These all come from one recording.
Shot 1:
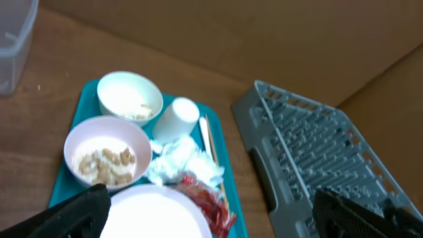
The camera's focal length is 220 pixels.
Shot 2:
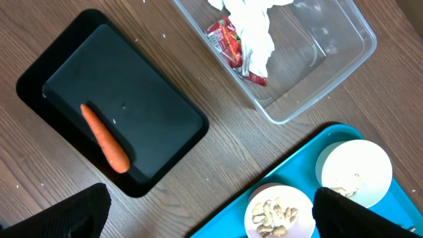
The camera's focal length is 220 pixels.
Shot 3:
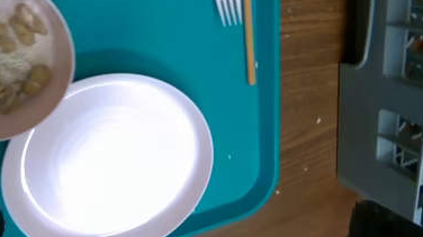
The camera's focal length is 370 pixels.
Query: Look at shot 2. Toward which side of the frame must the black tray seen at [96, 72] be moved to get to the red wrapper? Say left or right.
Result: right
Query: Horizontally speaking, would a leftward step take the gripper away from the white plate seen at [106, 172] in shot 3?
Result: No.
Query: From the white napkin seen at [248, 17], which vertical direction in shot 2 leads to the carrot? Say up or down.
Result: down
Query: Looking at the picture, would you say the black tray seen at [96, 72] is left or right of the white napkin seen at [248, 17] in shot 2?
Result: left
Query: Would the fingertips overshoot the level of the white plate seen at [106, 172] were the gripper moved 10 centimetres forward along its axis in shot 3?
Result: No.
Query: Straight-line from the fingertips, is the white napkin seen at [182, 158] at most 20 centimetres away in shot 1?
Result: No.
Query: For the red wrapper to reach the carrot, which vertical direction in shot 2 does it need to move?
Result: down
